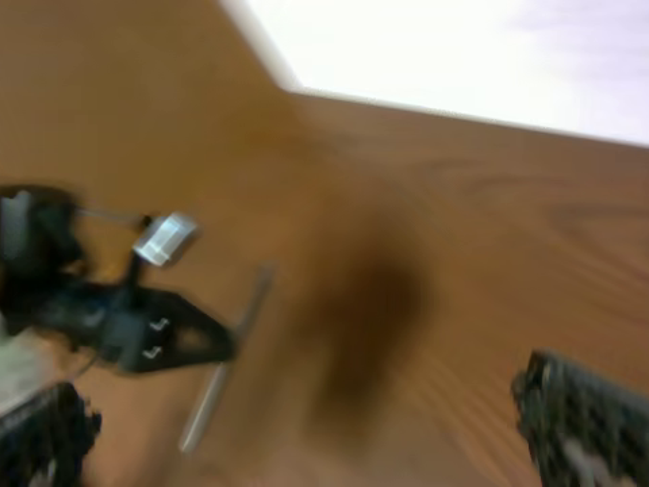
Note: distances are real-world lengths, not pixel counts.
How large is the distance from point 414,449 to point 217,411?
259mm

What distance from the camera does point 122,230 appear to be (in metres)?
0.917

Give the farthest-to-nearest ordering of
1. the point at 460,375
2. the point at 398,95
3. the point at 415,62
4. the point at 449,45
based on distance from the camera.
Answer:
the point at 398,95
the point at 415,62
the point at 449,45
the point at 460,375

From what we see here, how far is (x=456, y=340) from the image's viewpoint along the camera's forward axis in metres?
0.435

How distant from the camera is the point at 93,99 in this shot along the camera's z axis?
2.625 ft

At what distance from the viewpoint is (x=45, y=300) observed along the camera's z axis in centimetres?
33.2

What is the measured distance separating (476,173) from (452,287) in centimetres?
16.4

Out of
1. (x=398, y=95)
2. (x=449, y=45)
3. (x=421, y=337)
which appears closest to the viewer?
(x=421, y=337)

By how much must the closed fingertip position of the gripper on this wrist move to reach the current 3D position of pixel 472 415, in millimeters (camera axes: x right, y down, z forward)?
(133, 112, 289)

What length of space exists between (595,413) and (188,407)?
22.55 inches

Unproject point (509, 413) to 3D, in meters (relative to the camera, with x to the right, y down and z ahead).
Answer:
(0.150, 0.139, 0.371)

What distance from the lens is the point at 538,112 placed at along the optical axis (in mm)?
547

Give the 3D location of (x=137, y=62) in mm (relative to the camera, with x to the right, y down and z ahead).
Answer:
(-362, -349, 814)

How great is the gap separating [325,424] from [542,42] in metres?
0.453

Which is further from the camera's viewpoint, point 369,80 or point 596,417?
point 369,80

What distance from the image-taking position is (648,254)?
39.5cm

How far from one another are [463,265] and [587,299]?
12.0 centimetres

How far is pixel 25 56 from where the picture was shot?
72.2 centimetres

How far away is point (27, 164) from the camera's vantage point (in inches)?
30.86

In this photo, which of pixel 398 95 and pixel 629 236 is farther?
pixel 398 95

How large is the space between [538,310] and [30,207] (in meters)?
0.435

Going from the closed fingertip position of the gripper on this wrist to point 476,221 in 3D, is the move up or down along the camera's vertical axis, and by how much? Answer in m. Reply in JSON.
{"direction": "up", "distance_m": 0.060}

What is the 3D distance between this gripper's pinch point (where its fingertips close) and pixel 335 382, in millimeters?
399

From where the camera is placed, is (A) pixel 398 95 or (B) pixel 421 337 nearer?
(B) pixel 421 337

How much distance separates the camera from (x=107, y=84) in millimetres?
802

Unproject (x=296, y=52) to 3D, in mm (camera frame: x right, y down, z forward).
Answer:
(-59, -401, 913)

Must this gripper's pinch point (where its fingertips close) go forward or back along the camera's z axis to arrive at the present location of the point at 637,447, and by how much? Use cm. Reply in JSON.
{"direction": "back", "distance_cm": 2.7}
